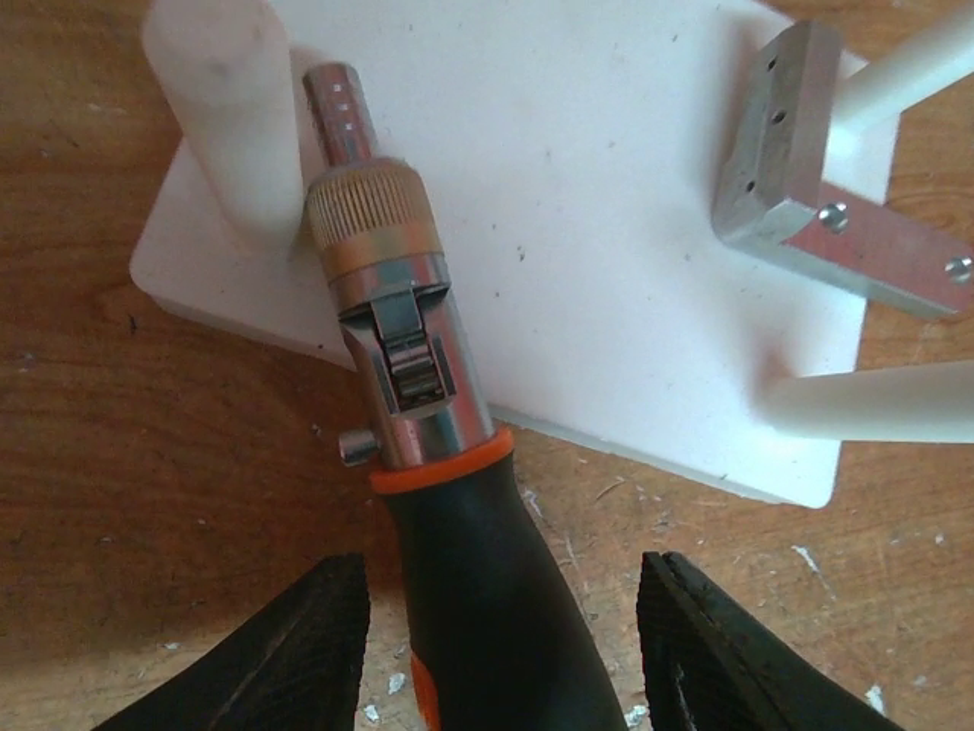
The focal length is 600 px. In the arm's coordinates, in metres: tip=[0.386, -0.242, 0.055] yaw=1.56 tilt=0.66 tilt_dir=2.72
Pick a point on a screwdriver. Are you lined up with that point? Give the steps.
Screwdriver: at (506, 655)
Spot straight below the gripper: (496, 578)
Offset right in the image ≈ 0.001 m
Offset up in the image ≈ -0.012 m
Image right, in the arm's axes = (cos(yaw), sin(yaw)) = (cos(1.56), sin(1.56)) = (0.011, 1.000)
Image up, in the arm's axes = (-sin(yaw), cos(yaw)) = (-1.000, 0.011)
Move = offset right × image right + offset up × image up = 0.001 × (0.011, 1.000) + (-0.012) × (-1.000, 0.011) = (0.012, 0.001) m
Target = tip + move = (0.386, -0.242) + (0.012, 0.001) = (0.398, -0.241) m
Length of the move = √(0.012² + 0.001²) = 0.012 m
Lined up (within 0.02 m)? 0.012 < 0.02, so yes
